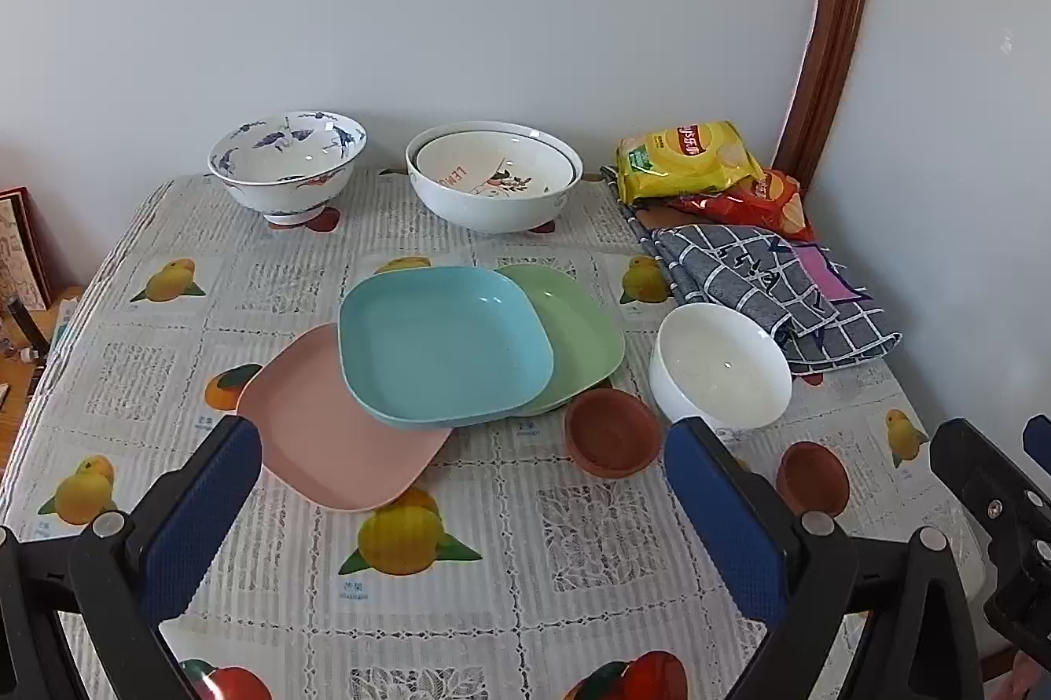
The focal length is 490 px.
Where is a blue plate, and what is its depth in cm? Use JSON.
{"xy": [447, 345], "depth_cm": 35.8}
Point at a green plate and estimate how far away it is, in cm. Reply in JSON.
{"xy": [587, 345], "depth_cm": 40.2}
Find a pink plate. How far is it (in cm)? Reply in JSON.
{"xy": [325, 448], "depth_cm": 31.6}
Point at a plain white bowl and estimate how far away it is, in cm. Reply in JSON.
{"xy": [718, 366], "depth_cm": 36.2}
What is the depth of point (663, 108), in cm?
62.6
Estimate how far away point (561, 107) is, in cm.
61.5
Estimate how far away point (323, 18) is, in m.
0.506
